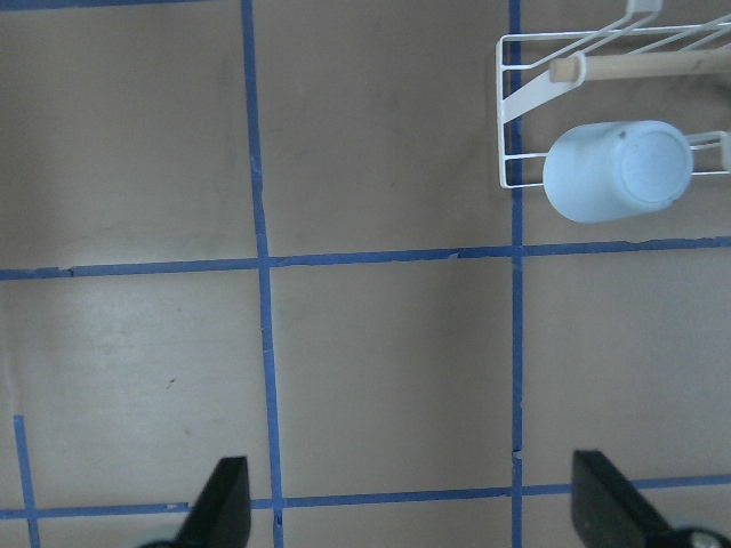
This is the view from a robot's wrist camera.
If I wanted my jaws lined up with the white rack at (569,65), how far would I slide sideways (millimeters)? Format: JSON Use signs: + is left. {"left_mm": -105}
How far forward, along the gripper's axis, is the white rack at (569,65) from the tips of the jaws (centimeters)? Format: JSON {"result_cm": 16.7}
